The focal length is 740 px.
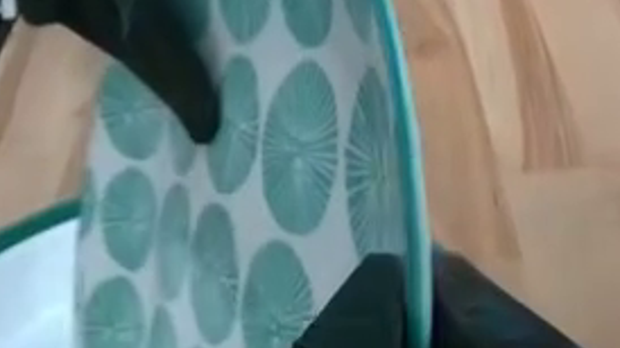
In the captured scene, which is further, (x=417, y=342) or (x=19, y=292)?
(x=19, y=292)

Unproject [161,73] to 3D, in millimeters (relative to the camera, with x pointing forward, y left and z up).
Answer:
(193, 37, 26)

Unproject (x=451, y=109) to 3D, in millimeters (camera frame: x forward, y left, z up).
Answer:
(380, -74, 34)

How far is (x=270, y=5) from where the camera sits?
0.16m

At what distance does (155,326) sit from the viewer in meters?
0.21

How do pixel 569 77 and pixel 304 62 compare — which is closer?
pixel 304 62

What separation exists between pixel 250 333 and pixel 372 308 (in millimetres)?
93

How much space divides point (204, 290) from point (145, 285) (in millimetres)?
34

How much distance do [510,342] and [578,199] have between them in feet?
0.89

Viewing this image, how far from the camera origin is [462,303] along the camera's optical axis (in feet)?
0.28

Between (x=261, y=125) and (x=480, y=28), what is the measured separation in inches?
11.33

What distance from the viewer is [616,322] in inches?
11.10

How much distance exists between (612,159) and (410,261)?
28.0cm

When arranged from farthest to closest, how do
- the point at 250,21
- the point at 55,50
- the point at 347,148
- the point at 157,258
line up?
the point at 55,50 → the point at 157,258 → the point at 250,21 → the point at 347,148

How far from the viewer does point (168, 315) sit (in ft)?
0.69

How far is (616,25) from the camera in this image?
0.41 meters

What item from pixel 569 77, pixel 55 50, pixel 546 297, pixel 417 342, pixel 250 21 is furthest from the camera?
pixel 55 50

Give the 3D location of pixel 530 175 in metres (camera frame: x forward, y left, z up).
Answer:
(0.341, -0.104, 0.000)

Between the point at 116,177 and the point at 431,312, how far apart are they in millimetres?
159

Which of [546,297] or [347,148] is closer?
[347,148]

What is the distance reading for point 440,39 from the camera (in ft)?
1.39

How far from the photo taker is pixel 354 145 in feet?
0.44

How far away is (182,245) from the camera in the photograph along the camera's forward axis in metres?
0.20
